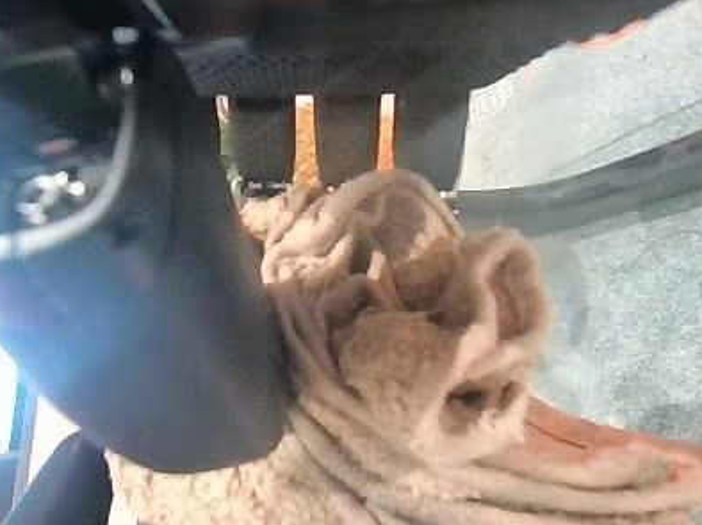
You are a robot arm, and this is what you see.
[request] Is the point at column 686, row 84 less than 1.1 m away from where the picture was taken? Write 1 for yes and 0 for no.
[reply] 1
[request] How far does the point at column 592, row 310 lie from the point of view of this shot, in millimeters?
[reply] 737 mm
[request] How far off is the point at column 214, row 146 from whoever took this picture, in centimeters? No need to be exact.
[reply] 7 cm
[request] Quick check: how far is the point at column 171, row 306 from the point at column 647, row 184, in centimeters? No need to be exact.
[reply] 70 cm
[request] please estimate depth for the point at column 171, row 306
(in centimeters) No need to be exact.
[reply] 7 cm
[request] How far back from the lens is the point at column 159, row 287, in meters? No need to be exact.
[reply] 0.06 m
